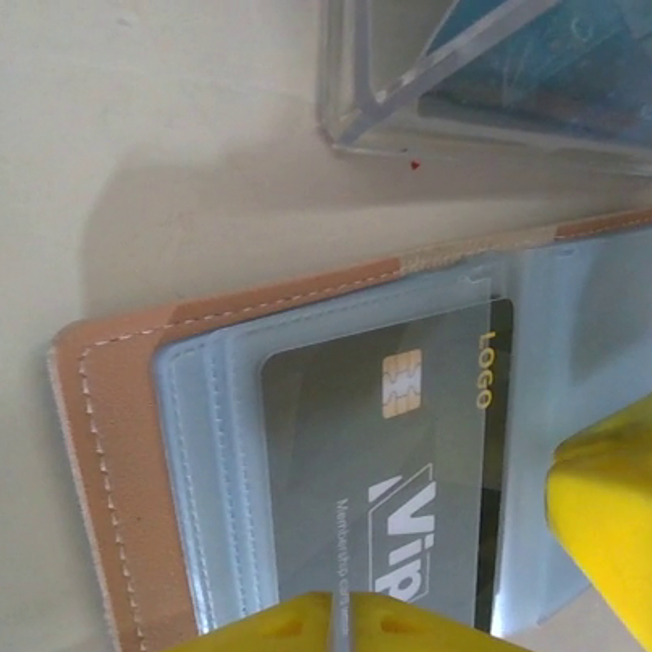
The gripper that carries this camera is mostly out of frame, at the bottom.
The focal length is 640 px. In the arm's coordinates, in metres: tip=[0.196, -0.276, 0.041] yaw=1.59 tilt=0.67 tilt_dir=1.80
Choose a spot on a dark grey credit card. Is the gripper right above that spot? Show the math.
Dark grey credit card: at (381, 469)
Spot straight below the gripper: (285, 576)
Error right in the picture ≈ 0.020 m
Error up in the picture ≈ 0.015 m
Picture right, in the arm's axes = (cos(yaw), sin(yaw)) = (cos(1.59), sin(1.59)) = (-0.019, 1.000)
Picture up, in the arm's axes = (-sin(yaw), cos(yaw)) = (-1.000, -0.019)
Move = error right × picture right + error up × picture up = 0.020 × (-0.019, 1.000) + 0.015 × (-1.000, -0.019) = (-0.015, 0.020) m
Goal = tip + move = (0.196, -0.276) + (-0.015, 0.020) = (0.181, -0.256) m
Length of the move = √((-0.015)² + 0.020²) = 0.025 m
Lined up (within 0.02 m)? 0.025 ≥ 0.02, so no
